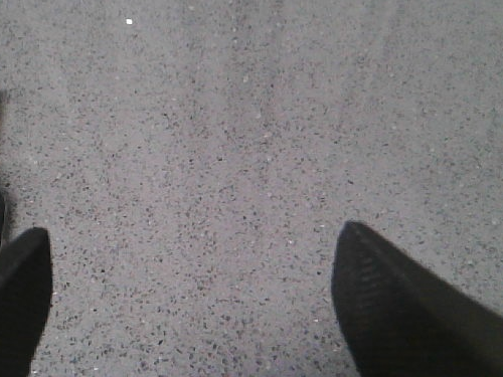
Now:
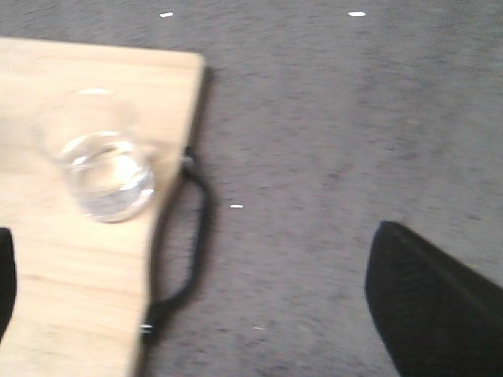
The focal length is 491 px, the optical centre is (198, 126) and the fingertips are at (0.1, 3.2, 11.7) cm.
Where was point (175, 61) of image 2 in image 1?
out of view
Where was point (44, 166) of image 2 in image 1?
out of view
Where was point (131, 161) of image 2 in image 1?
out of view
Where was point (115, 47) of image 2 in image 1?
out of view
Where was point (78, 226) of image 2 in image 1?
out of view
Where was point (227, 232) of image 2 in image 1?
[24, 225]
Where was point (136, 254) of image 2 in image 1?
out of view
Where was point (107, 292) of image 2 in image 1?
out of view
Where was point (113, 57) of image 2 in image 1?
out of view
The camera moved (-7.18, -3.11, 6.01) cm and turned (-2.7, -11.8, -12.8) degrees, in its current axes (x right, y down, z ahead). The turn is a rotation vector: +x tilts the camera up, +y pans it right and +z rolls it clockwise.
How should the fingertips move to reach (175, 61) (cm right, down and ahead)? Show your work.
Match in image 1: out of view, so can't triangulate
Depth by eye ≈ 34.8 cm
Right of the camera = (x − centre x) × depth / focal length = (175 − 198) × 34.8 / 491 = -1.6 cm
Down from the camera = (y − centre y) × depth / focal length = (61 − 126) × 34.8 / 491 = -4.6 cm
Offset = (right, down, depth) − fingertips = (-1.6, -4.6, 34.8) − (0.1, 3.2, 11.7) = (-1.7, -7.8, 23.1) cm
Between the fingers? no
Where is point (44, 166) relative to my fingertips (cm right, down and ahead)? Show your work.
Match in image 1: out of view, so can't triangulate
Depth by eye ≈ 29.7 cm
Right of the camera = (x − centre x) × depth / focal length = (44 − 198) × 29.7 / 491 = -9.3 cm
Down from the camera = (y − centre y) × depth / focal length = (166 − 126) × 29.7 / 491 = 2.4 cm
Offset = (right, down, depth) − fingertips = (-9.3, 2.4, 29.7) − (0.1, 3.2, 11.7) = (-9.4, -0.8, 18.0) cm
Between the fingers? no
